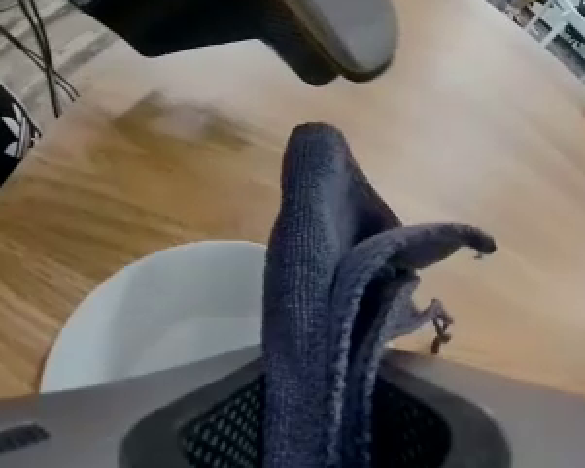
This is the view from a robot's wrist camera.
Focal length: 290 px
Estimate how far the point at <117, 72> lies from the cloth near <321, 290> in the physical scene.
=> 17.9cm
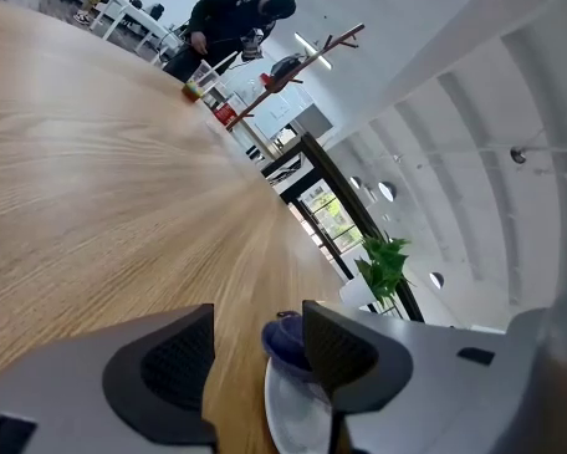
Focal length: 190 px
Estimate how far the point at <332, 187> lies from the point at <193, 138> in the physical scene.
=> 64.3cm
